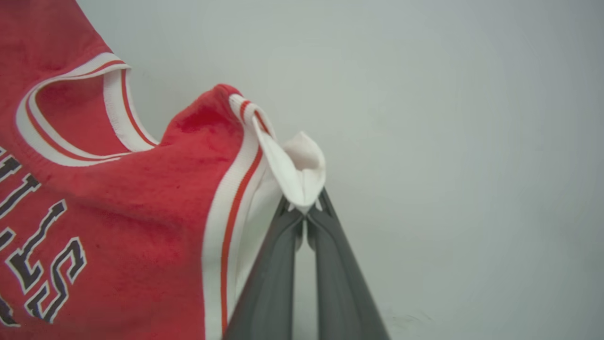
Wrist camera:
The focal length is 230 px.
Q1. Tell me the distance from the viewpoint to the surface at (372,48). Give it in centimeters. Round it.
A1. 34 cm.

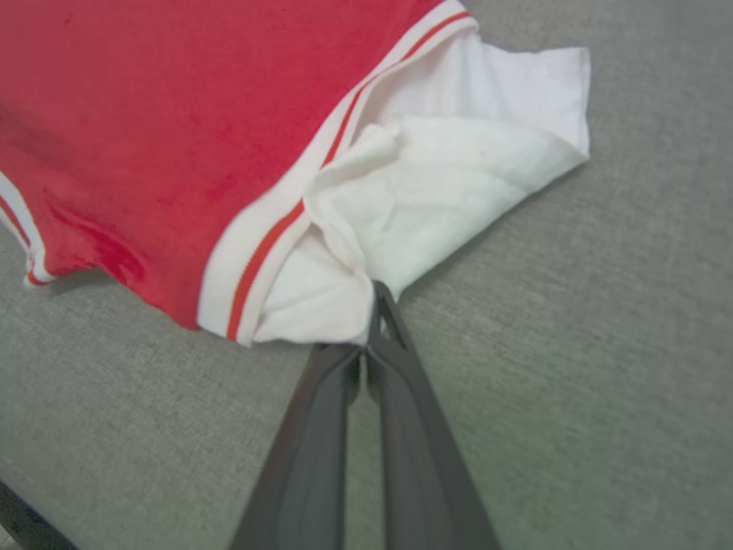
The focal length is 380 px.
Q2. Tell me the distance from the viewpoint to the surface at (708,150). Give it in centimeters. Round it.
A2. 14 cm.

